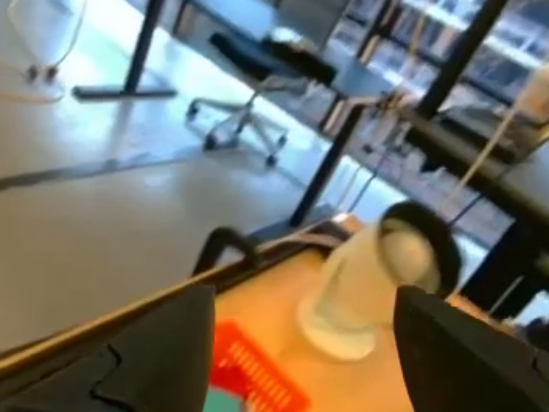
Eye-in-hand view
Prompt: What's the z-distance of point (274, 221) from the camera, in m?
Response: Roughly 2.59 m from the viewpoint.

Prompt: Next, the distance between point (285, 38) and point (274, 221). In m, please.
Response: 0.92 m or so.

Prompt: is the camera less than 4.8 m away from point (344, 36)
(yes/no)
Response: yes

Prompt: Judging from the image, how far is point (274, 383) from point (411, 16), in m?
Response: Around 3.24 m, point to point.

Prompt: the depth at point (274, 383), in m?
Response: 0.46 m from the camera.

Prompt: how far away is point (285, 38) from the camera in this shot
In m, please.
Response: It's roughly 2.10 m from the lens.

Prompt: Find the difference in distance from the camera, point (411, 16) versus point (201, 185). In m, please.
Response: It's 0.71 m deeper.

